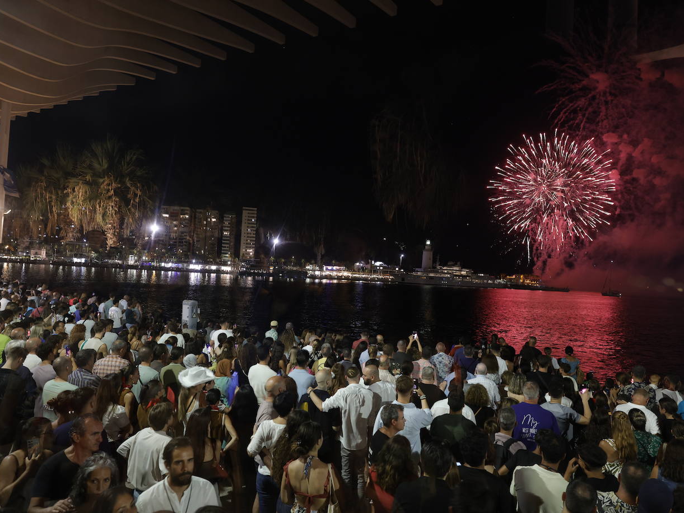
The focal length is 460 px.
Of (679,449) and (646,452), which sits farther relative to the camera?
(646,452)

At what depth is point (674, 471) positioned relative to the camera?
3.74m

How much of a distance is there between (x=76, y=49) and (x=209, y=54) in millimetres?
8127

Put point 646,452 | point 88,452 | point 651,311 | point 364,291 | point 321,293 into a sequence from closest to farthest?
point 88,452
point 646,452
point 321,293
point 364,291
point 651,311

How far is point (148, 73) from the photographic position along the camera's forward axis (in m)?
27.4

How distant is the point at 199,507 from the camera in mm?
2716

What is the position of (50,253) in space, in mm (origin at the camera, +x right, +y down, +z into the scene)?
(-38842, -393, 60521)

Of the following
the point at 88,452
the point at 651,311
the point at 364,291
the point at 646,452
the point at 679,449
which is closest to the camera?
the point at 88,452

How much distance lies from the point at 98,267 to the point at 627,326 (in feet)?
199

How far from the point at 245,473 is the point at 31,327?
5.00 metres

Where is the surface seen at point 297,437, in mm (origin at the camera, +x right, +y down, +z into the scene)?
(-312, 1270, 3241)

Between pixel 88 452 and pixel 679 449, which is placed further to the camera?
pixel 679 449

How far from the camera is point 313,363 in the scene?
7.53 metres

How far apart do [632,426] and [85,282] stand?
37855mm

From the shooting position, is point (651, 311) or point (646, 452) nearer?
point (646, 452)

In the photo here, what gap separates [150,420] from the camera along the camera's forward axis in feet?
11.4

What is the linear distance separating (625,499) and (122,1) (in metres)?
20.5

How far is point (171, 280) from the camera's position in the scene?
4760cm

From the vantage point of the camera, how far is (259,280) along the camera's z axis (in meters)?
66.0

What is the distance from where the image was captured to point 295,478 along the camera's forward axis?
10.4 ft

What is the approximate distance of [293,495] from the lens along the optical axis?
3208 millimetres

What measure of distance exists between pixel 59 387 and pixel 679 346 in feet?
132

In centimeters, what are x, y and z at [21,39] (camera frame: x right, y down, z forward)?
(-1517, -1025, 2141)
